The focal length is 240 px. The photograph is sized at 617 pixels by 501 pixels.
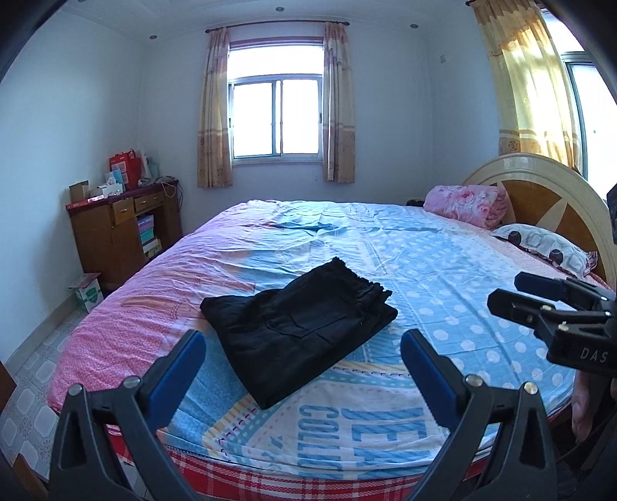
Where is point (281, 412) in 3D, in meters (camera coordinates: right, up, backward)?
(-0.025, -0.186, -0.251)

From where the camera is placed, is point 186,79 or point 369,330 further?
point 186,79

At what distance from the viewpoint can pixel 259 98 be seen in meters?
2.046

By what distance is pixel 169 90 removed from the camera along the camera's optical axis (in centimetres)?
182.4

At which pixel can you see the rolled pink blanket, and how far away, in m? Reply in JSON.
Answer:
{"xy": [467, 204], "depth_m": 1.161}

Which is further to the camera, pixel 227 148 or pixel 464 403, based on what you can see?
pixel 227 148

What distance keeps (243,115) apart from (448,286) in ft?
8.258

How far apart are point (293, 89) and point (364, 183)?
50.80 inches

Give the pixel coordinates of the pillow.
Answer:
[547, 246]

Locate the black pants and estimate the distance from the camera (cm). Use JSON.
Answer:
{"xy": [297, 331], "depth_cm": 33.8}

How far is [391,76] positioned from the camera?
1835 millimetres

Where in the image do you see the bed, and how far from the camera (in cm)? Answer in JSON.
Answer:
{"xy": [443, 278], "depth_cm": 54.3}

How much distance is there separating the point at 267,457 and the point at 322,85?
2638 mm

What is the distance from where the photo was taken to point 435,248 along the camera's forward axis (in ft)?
2.427

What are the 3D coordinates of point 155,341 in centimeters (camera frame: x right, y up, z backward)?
(-24.1, -12.9, -32.0)

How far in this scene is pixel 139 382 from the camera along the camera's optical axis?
0.062 m

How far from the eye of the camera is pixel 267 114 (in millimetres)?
2128

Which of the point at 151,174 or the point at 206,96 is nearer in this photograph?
the point at 206,96

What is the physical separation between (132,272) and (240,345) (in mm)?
1774

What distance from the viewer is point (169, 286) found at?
1.495ft

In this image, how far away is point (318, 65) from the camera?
6.130 ft
